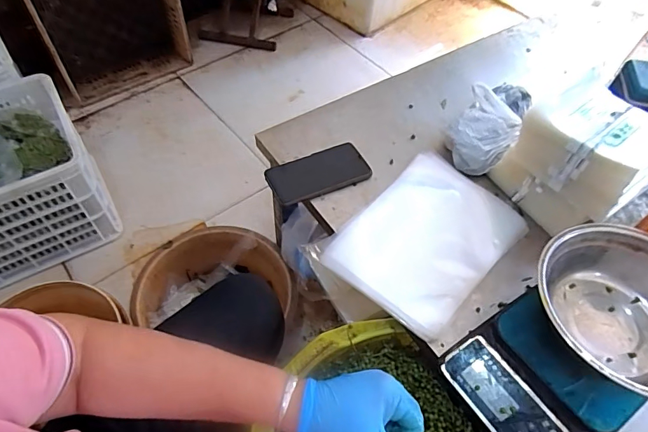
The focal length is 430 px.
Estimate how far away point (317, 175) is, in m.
0.655
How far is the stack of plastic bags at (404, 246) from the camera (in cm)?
59.9
